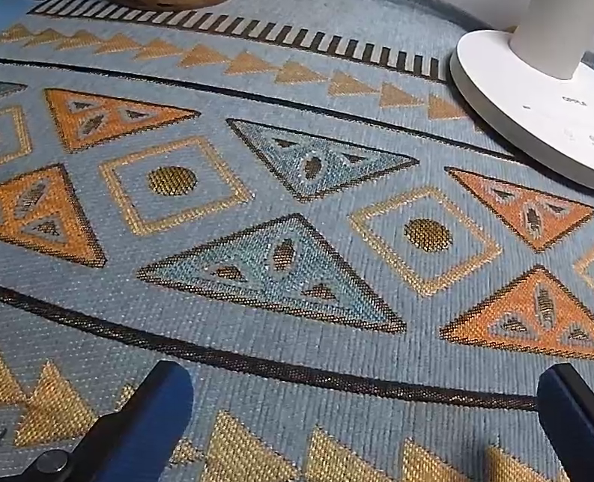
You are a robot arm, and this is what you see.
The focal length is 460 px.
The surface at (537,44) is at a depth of 24.7 centimetres.
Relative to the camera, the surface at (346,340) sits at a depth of 13.8 centimetres.
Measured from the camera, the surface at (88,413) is 11.3 centimetres away.
